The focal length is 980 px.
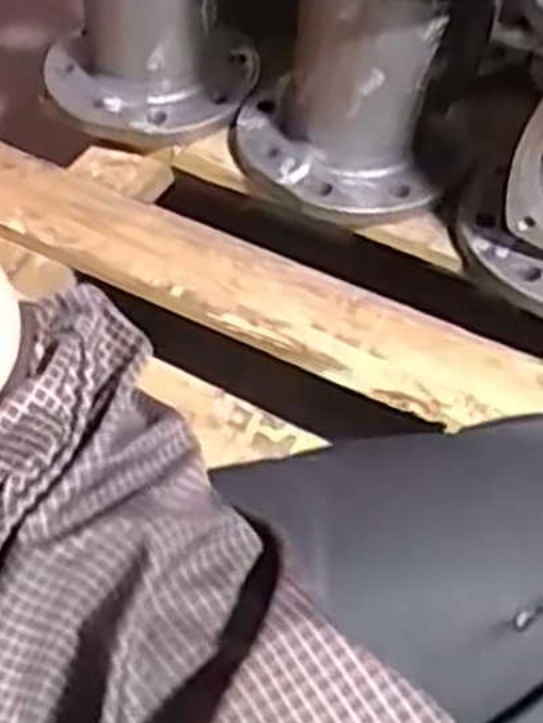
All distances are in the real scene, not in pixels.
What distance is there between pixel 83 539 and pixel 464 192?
617 mm

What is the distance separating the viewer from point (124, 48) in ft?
2.651

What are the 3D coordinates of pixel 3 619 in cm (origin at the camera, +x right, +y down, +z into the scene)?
(-6.8, 6.5, 24.4)

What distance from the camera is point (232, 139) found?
0.824 metres

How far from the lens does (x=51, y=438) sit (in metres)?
0.264

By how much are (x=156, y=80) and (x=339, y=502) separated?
0.555m

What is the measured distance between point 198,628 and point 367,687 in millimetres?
46

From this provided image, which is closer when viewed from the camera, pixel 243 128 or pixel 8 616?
pixel 8 616

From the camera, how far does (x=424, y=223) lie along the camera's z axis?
0.792 m

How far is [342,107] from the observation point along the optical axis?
2.446 feet

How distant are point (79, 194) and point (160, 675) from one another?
60.2 cm

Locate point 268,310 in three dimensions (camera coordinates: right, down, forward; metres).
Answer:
(-0.003, -0.038, 0.729)

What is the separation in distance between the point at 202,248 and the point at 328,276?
0.100 m

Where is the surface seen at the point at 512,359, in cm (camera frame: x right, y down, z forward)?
(16.5, -0.2, 70.4)

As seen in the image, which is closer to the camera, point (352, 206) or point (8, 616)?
point (8, 616)

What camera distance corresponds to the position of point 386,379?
702 mm

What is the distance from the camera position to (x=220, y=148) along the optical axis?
829 millimetres

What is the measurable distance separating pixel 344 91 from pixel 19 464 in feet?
1.763

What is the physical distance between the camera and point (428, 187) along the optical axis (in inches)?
31.81

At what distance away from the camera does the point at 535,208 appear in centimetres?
71.9
